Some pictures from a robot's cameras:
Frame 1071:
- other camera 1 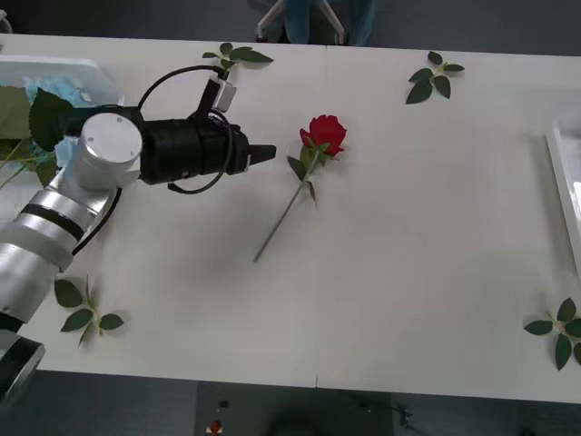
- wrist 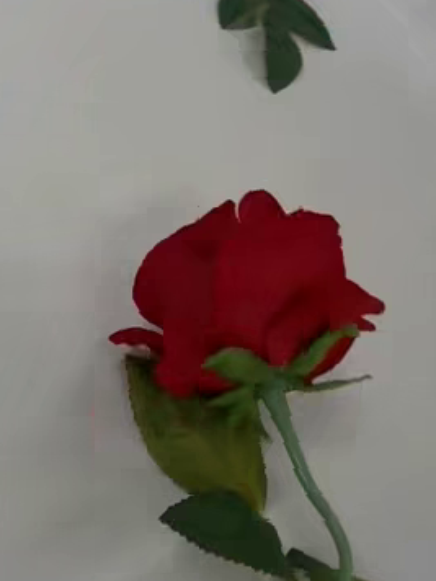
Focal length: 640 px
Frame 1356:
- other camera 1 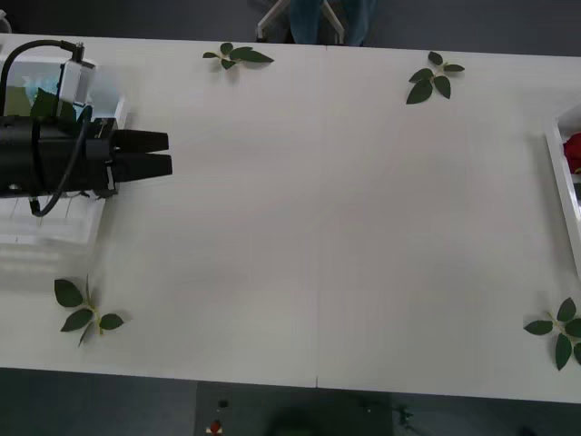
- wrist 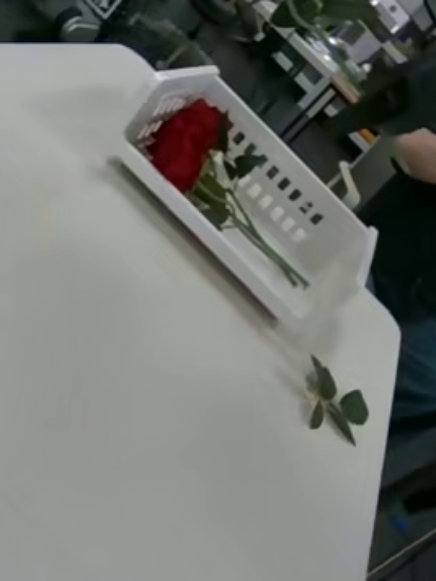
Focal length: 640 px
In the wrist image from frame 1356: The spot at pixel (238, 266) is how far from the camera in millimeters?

812

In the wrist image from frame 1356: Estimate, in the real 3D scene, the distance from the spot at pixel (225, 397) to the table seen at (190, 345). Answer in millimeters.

67

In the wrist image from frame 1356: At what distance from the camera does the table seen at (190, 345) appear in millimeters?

675

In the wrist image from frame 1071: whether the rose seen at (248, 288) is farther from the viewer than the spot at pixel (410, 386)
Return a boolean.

false

